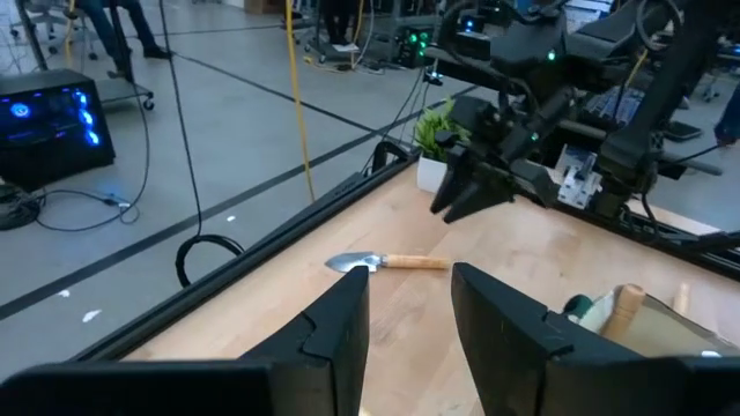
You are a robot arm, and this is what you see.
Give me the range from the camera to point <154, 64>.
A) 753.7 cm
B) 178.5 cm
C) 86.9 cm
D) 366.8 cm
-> D
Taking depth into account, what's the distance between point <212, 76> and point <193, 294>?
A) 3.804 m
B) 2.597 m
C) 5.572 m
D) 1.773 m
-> A
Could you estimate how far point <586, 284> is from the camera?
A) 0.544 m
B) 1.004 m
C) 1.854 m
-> A
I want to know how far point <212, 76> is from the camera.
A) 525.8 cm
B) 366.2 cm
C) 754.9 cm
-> B
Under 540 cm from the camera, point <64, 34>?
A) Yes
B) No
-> A
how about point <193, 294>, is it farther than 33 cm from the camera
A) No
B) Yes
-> B
